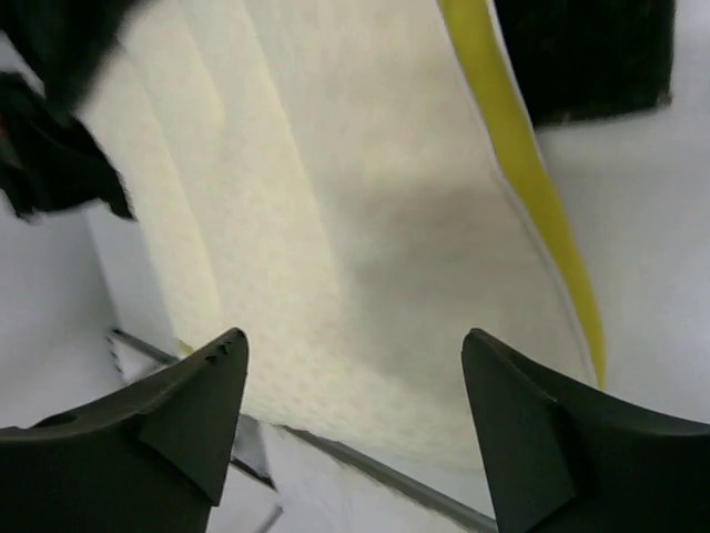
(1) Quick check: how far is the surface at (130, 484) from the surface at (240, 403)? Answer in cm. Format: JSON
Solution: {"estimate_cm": 6.4}
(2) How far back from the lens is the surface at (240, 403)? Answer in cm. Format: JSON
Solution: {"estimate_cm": 13.5}
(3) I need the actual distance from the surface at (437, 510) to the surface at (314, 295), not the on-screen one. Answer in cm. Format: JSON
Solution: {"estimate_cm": 21.9}
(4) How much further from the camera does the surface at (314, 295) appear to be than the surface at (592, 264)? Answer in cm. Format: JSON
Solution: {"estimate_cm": 4.0}
